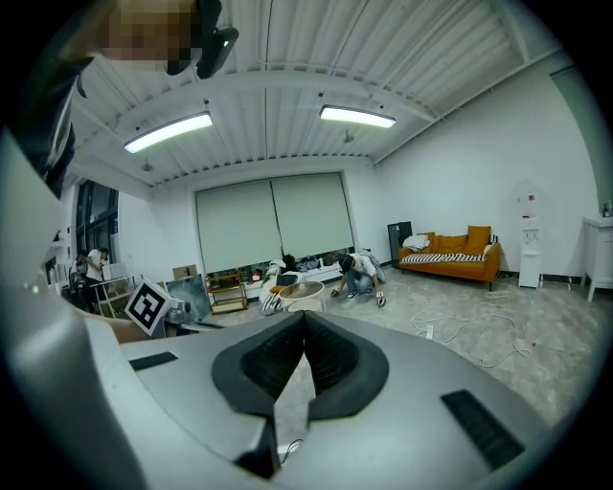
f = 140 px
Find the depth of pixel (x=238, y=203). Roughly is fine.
The depth is 3.0 m.
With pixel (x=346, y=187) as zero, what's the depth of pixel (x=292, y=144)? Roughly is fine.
Just about -0.8 m.
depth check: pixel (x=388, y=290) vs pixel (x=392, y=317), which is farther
Pixel (x=388, y=290), it's more distant.
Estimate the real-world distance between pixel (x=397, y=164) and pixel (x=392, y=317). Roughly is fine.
I'd say 3.2 m.
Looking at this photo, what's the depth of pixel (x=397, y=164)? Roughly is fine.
It's 2.8 m away.
